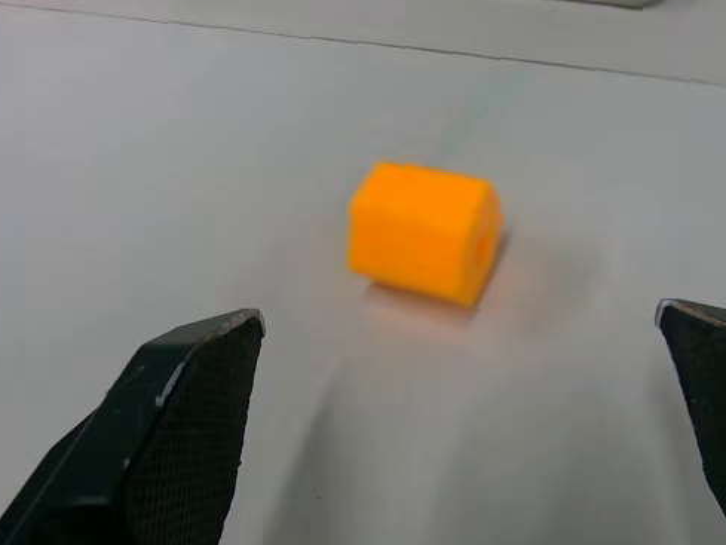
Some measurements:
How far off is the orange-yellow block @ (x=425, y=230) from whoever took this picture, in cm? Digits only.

12.6

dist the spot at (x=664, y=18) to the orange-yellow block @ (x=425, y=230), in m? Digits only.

0.175

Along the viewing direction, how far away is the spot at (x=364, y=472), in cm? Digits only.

12.1

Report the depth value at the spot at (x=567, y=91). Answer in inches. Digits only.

8.0

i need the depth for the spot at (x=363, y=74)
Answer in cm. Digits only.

23.7

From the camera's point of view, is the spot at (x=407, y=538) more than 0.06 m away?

yes

